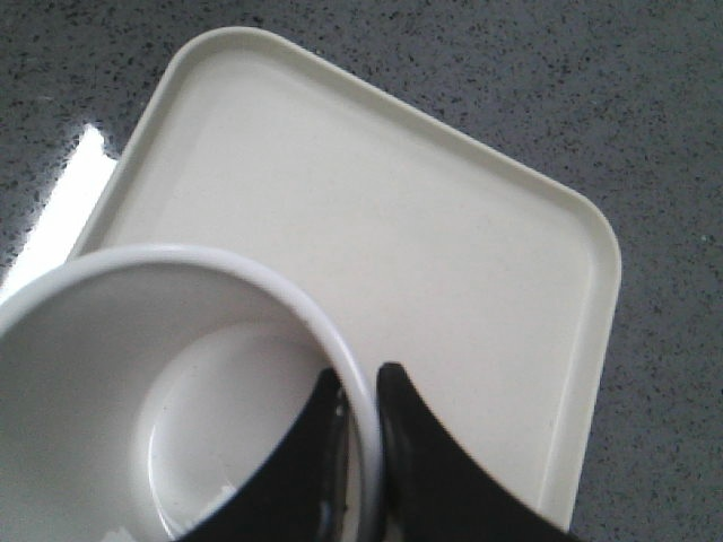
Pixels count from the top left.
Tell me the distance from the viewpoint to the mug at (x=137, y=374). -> The camera is 5.8 inches from the mug at (x=137, y=374).
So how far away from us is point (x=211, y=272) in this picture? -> Maybe 4.6 inches.
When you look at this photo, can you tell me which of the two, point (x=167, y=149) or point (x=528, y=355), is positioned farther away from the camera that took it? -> point (x=528, y=355)
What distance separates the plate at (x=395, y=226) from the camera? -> The camera is 9.7 inches from the plate at (x=395, y=226).
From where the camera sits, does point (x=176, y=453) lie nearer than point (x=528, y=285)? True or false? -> True
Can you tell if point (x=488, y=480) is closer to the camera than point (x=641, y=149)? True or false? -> True
